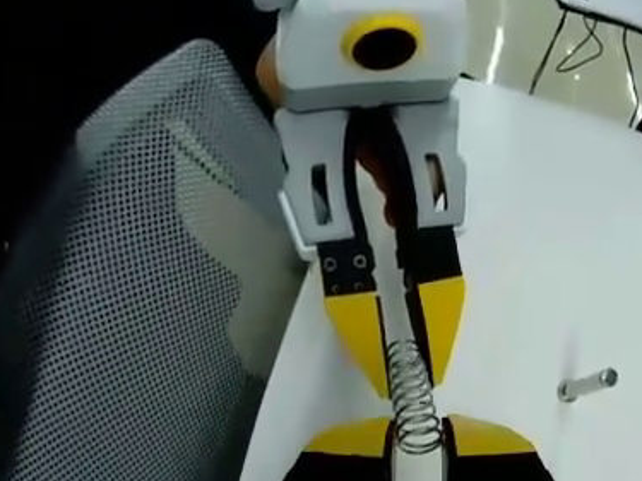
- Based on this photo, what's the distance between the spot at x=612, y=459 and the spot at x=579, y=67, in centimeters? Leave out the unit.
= 222.3
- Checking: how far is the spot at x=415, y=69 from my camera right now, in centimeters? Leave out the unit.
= 11.7
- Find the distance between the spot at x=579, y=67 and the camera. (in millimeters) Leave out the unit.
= 1547
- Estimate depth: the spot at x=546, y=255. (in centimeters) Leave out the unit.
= 25.1
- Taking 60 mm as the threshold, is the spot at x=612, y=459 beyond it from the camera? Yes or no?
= yes
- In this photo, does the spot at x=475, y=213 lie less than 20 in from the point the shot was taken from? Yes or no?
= yes
